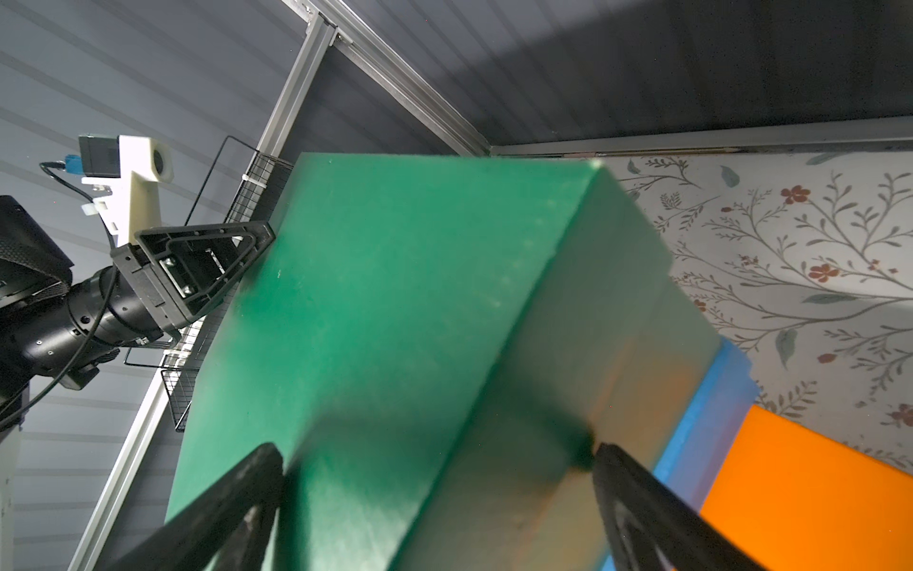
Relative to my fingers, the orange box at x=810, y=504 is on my right.
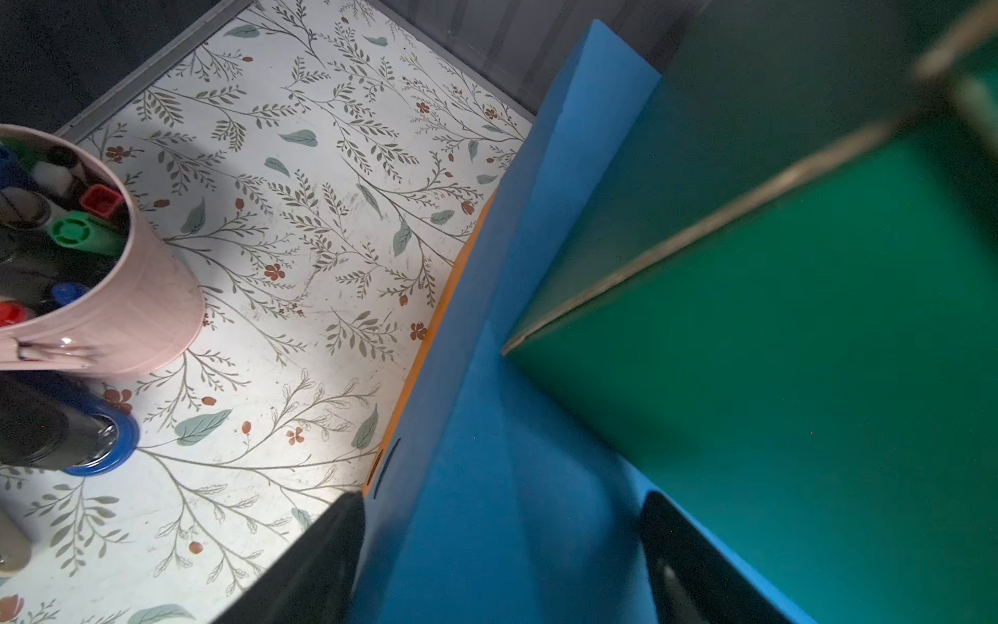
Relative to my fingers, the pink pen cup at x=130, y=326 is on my left.
